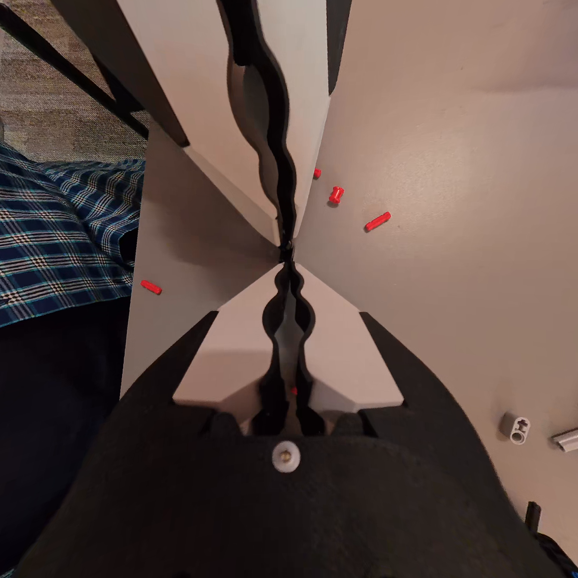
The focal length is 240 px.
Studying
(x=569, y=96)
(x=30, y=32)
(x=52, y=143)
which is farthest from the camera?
(x=52, y=143)

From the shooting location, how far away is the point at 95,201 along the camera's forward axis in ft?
0.835

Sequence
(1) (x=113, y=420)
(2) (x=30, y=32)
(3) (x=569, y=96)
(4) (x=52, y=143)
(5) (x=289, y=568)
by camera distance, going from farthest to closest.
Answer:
(4) (x=52, y=143) → (2) (x=30, y=32) → (3) (x=569, y=96) → (1) (x=113, y=420) → (5) (x=289, y=568)

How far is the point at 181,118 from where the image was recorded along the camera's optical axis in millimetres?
79

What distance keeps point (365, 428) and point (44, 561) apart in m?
0.063

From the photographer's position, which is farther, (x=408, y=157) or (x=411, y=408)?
(x=408, y=157)

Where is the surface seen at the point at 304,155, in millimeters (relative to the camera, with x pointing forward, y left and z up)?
(105, -7, 58)

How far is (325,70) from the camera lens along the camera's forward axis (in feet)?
0.298

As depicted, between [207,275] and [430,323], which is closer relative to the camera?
[430,323]

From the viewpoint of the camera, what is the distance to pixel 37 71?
1.115m

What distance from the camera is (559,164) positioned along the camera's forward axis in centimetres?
13.5

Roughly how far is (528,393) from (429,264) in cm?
9.0

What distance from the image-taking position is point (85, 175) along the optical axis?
27.5 cm

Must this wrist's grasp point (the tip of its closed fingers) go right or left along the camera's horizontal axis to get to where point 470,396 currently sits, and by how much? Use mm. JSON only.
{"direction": "right", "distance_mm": 106}

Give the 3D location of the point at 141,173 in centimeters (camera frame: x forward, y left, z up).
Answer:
(27.7, 16.8, 13.2)

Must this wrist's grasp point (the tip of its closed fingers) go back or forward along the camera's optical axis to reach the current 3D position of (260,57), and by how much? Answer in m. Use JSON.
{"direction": "back", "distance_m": 0.067}

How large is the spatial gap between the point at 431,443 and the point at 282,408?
0.394 feet

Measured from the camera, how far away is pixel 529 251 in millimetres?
138

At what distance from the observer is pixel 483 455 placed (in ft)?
0.176

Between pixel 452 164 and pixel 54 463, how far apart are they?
0.318 meters

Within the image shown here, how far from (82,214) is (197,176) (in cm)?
15.8

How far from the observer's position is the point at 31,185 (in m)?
0.187

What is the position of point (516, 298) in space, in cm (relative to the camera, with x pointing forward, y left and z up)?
(13.9, -13.0, -0.6)

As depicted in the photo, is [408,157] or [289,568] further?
[408,157]

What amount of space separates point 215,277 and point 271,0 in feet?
0.435

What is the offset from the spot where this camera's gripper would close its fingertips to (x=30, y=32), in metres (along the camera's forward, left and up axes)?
(0.276, 0.458, 0.440)

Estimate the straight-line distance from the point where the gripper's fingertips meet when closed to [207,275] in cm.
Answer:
6.0
